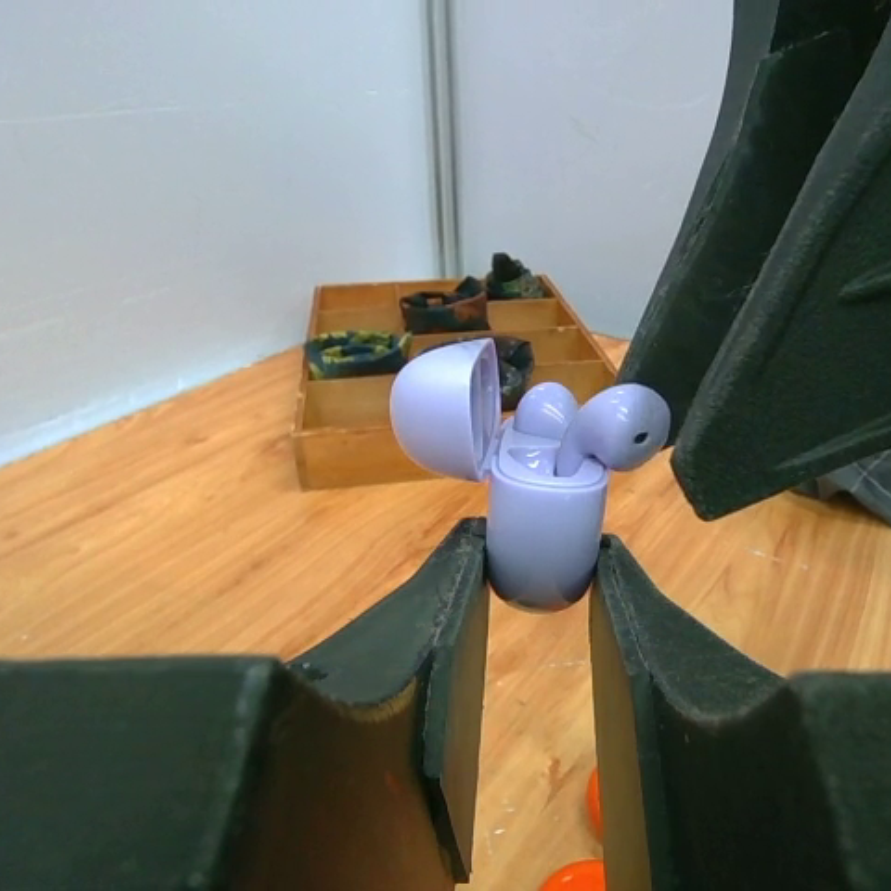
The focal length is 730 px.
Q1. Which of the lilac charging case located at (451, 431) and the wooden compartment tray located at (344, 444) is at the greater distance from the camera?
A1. The wooden compartment tray.

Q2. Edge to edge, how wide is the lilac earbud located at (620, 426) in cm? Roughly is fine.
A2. 2 cm.

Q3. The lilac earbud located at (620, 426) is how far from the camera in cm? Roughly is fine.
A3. 12 cm.

